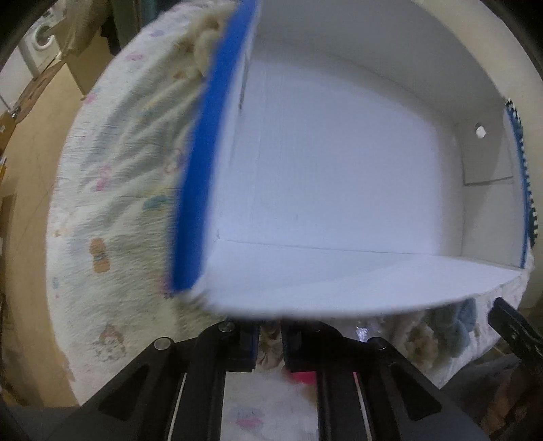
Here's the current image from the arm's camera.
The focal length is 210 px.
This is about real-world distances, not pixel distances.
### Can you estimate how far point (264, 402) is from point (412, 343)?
157 millimeters

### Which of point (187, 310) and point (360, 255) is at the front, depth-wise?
Point (187, 310)

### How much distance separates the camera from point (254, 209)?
156 millimeters

